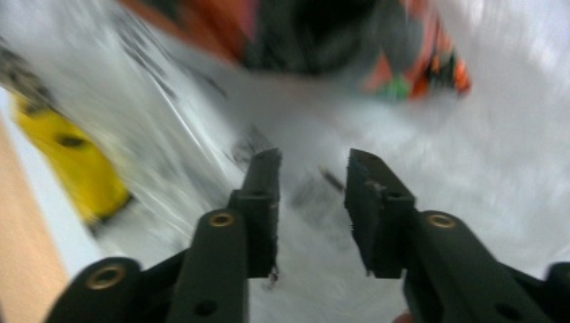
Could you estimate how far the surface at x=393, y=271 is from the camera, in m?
~0.080 m
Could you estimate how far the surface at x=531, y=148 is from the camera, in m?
~0.172 m
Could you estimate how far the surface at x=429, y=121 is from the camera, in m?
~0.179 m
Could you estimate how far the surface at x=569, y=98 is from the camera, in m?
~0.187 m
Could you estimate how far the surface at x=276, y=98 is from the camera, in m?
~0.181 m
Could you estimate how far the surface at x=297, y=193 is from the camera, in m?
~0.158 m
